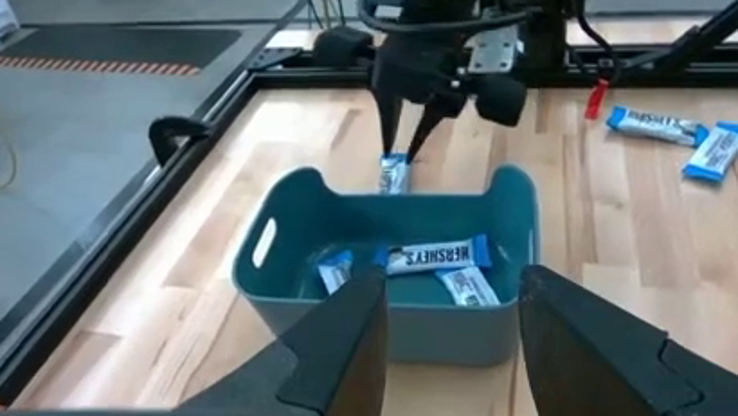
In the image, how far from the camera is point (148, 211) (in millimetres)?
580

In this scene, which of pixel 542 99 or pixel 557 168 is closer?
pixel 557 168

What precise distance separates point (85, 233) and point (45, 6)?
8.947 ft

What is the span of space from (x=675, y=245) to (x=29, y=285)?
6.316 feet

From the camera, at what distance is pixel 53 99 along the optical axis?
285.1 cm

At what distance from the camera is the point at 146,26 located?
342.7 centimetres

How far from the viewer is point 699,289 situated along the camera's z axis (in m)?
0.419

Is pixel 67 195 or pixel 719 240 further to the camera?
pixel 67 195

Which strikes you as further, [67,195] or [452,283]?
[67,195]

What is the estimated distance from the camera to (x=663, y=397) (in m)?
0.060

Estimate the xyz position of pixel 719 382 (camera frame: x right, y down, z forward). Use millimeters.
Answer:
(38, 19, 62)

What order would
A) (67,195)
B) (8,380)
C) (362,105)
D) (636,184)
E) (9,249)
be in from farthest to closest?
(67,195) > (9,249) > (362,105) > (636,184) > (8,380)

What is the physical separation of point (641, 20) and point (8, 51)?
3710 millimetres

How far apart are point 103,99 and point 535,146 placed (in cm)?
263.4

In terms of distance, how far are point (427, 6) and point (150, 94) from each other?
259.1 centimetres

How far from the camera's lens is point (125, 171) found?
2275 millimetres

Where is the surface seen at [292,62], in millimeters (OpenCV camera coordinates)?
(-101, -196, 782)

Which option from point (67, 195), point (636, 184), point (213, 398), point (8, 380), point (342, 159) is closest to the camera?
point (213, 398)

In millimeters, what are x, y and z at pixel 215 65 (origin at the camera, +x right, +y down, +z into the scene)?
(-750, -700, 2880)

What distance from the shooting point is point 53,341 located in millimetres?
477

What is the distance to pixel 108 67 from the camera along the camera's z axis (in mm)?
3052

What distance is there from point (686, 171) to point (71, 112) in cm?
278.8

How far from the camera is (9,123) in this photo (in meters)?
2.736
